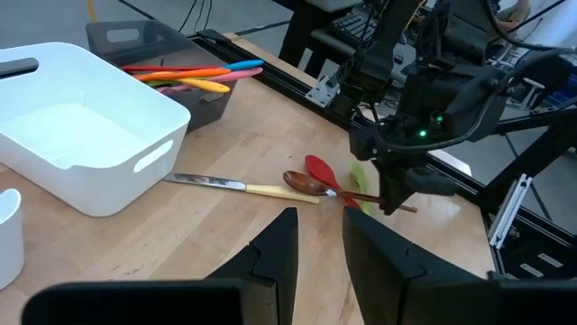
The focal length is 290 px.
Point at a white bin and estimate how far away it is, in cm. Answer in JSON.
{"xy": [93, 127], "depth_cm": 37.4}
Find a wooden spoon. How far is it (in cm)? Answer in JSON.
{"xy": [299, 181], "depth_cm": 43.4}
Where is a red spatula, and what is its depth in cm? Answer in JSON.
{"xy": [321, 171], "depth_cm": 47.0}
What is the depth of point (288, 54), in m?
0.989
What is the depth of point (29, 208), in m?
0.273
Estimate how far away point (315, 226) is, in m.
0.395
